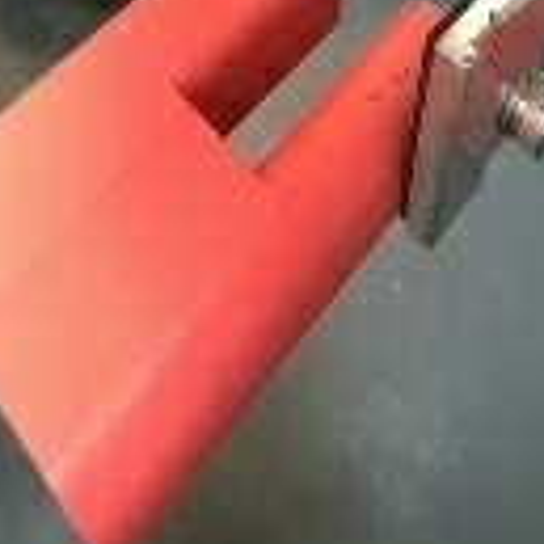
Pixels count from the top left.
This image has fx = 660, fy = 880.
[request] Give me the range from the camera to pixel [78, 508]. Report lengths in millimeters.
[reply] 104 millimeters
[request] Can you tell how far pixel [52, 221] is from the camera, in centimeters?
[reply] 12.0 centimeters
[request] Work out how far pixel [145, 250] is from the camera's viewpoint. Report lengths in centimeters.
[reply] 11.8 centimeters
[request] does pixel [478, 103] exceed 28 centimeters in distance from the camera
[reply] no
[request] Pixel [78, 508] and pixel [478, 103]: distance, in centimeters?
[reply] 8.3 centimeters
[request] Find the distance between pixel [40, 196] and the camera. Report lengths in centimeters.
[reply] 12.2 centimeters
